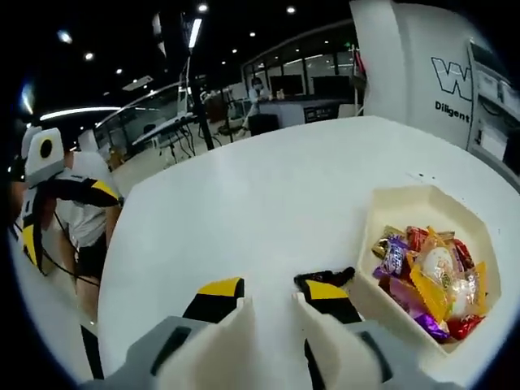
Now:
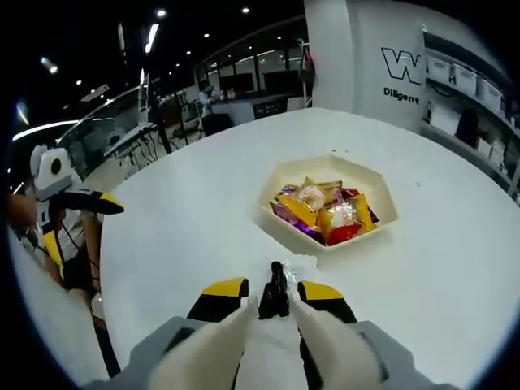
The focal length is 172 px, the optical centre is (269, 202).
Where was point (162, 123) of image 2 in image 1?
[203, 116]
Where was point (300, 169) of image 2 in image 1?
[396, 202]
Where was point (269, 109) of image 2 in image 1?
[320, 113]
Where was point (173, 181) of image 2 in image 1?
[209, 189]
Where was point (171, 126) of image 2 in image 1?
[216, 122]
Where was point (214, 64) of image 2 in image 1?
[262, 65]
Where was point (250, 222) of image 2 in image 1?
hidden
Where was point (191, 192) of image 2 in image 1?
[234, 214]
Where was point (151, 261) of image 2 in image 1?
[162, 321]
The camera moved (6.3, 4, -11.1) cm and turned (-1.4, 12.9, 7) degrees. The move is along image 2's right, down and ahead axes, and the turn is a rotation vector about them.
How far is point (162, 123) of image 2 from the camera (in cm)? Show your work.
Same point in image 1: (203, 116)
Lens distortion: too large to triangulate
Depth ≈ 70.0 cm
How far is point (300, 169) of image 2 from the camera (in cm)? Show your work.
Same point in image 1: (396, 202)
Lens distortion: too large to triangulate
Depth ≈ 31.9 cm
